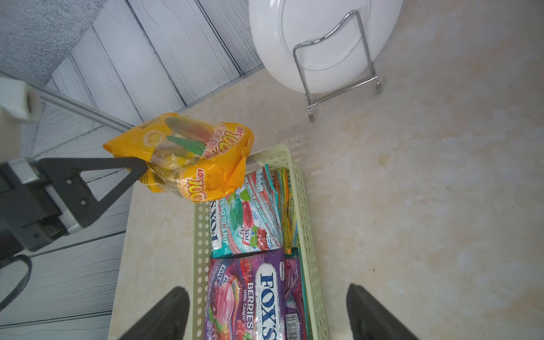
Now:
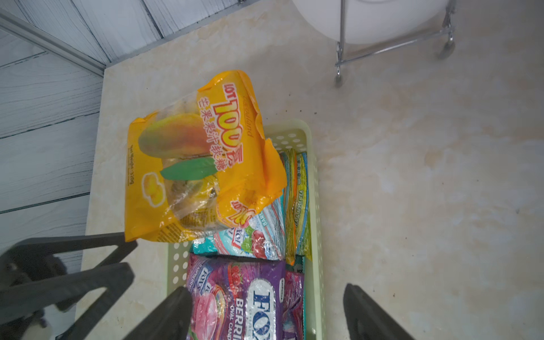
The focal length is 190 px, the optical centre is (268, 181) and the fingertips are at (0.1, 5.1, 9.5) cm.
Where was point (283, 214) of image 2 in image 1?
[279, 213]
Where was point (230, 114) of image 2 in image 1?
[232, 138]
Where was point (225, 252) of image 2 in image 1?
[238, 251]
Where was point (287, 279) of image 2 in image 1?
[287, 265]
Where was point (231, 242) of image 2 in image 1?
[242, 241]
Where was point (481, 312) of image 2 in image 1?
[440, 270]
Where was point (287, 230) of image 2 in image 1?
[284, 227]
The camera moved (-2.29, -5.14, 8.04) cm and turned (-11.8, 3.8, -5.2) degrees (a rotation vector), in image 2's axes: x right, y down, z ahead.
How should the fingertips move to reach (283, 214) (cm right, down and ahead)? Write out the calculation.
Match in image 1: (279, 213)
Lens distortion: small
With the camera's turn undone = (279, 213) rotated by (11.8, -3.8, 5.2) degrees = (265, 174)
Disparity in y = 174 - 214 = -40 px
Pixels from centre = 174 - 181 = -7 px
Depth = (focal length * move down - pixels from centre * move ahead) / disparity = (190 * (-5.14) - (-7) * 8.04) / (-40) = (-976.6 - (-56.28)) / (-40) = -920.32 / (-40) = 23.0 cm
Right of the camera ≈ 1.8 cm
Down from the camera ≈ 3.7 cm
From the fingertips = (right, down, depth) - fingertips = (1.8, 3.7, 23.0) - (0.1, 5.1, 9.5) = (1.7, -1.4, 13.5) cm
Is that point where the fingertips would close? no
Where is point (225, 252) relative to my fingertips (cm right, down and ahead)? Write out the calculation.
Match in image 1: (238, 251)
Lens distortion: small
With the camera's turn undone = (238, 251) rotated by (11.8, -3.8, 5.2) degrees = (222, 206)
Disparity in y = 206 - 252 = -46 px
Pixels from centre = 206 - 181 = 25 px
Depth = (focal length * move down - pixels from centre * move ahead) / disparity = (190 * (-5.14) - 25 * 8.04) / (-46) = (-976.6 - 201) / (-46) = -1177.6 / (-46) = 25.6 cm
Right of the camera ≈ -5.8 cm
Down from the camera ≈ 8.9 cm
From the fingertips = (right, down, depth) - fingertips = (-5.8, 8.9, 25.6) - (0.1, 5.1, 9.5) = (-5.9, 3.8, 16.1) cm
Is that point where the fingertips would close? no
